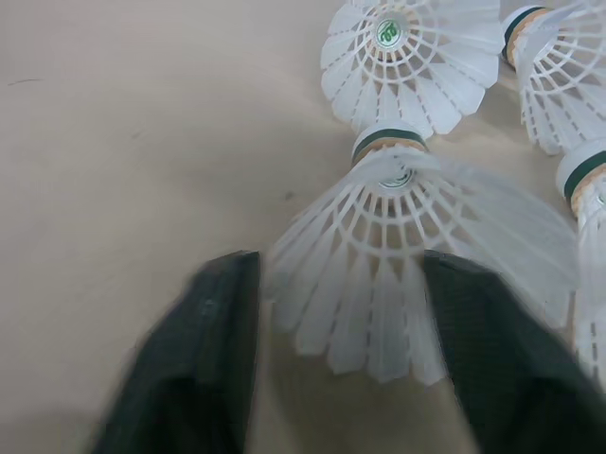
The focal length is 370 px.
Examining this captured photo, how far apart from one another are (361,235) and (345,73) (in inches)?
3.08

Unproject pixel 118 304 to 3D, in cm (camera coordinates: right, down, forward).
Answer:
(-5.0, 2.1, 10.0)

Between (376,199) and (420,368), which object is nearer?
(420,368)

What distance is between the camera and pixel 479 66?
145 millimetres

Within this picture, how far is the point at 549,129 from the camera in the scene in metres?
0.143

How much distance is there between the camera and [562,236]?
0.108m

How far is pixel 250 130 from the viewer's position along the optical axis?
144 millimetres

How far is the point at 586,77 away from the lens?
137 millimetres

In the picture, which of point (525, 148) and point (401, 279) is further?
point (525, 148)

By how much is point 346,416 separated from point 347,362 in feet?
0.054

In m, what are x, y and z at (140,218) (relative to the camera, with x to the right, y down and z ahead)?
(-0.052, -0.003, 0.117)

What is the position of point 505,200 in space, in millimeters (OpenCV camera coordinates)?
(63, -9, 115)

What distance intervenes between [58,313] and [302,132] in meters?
0.100

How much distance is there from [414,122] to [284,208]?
67 mm

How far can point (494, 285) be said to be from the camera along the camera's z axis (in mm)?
74

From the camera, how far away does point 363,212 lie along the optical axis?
11.7 cm

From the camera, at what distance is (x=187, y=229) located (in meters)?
0.114

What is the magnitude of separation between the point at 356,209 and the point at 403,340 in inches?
1.65

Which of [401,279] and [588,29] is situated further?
[588,29]

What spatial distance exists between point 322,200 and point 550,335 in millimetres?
72

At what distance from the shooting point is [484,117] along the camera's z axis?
154mm
